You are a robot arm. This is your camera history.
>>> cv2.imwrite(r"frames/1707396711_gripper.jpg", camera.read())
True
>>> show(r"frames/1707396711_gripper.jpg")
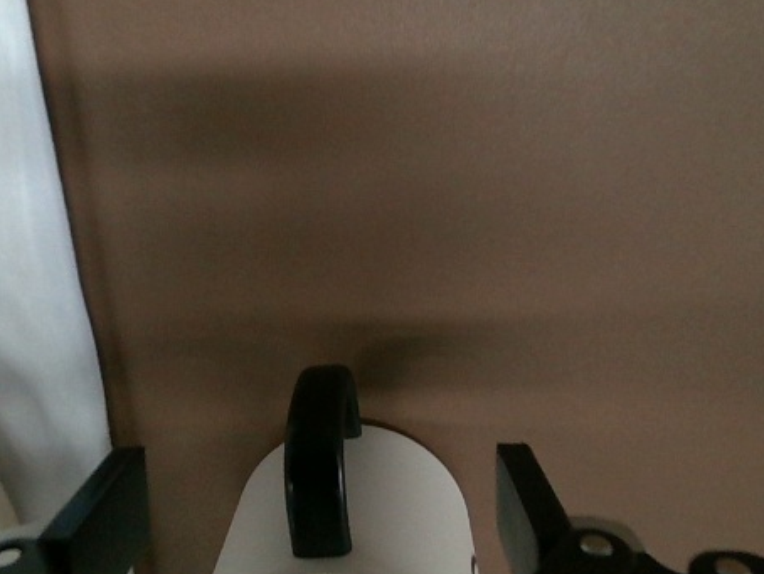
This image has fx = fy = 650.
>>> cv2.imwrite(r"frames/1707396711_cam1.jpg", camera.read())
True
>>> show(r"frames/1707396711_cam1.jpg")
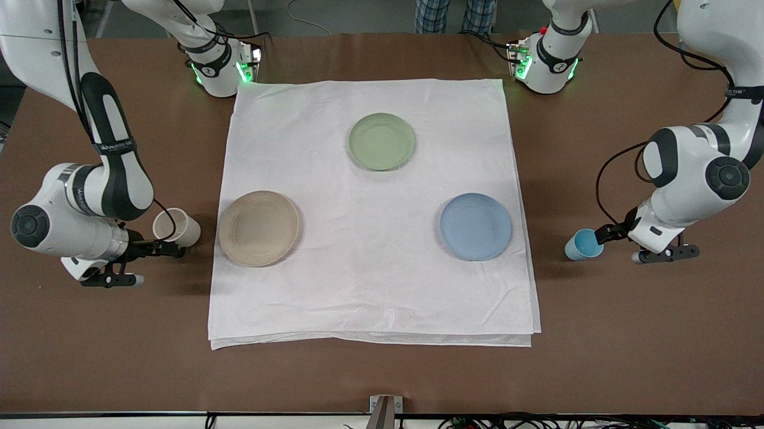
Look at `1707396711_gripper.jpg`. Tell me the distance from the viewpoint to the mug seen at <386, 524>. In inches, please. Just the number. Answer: 7.6
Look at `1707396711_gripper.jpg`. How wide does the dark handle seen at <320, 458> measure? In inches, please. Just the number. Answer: 0.6
